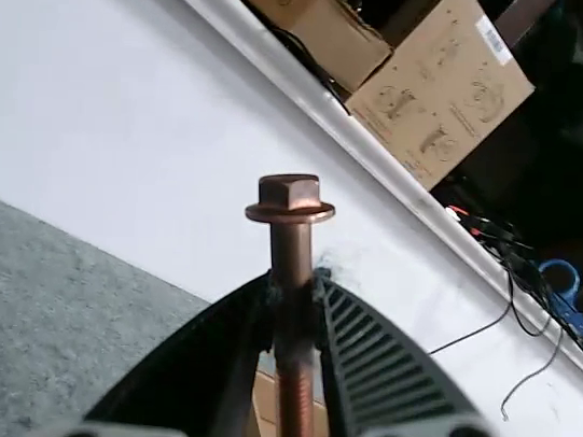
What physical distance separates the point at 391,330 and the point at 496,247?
28.83 inches

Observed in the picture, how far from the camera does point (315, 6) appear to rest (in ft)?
1.511

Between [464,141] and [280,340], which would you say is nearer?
[280,340]

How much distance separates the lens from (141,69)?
42.3cm

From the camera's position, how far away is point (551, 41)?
31.51 inches

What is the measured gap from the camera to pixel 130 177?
46.7 centimetres

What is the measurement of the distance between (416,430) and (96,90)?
16.30 inches

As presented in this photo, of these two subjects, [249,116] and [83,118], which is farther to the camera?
[249,116]

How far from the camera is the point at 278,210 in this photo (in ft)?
0.382

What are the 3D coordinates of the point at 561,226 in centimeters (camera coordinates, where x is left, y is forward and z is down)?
(-55.3, 99.6, 1.7)

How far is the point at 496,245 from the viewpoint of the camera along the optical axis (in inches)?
30.36

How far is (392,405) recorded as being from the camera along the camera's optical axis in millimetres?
87

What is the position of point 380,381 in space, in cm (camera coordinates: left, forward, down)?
(-1.7, 9.3, 3.1)

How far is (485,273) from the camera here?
718 millimetres

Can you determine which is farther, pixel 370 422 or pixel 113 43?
pixel 113 43

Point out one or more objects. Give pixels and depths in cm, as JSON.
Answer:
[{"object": "bolt", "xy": [291, 229], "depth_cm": 11.7}]

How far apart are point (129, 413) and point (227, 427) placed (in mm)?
17

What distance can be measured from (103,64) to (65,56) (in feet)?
0.097
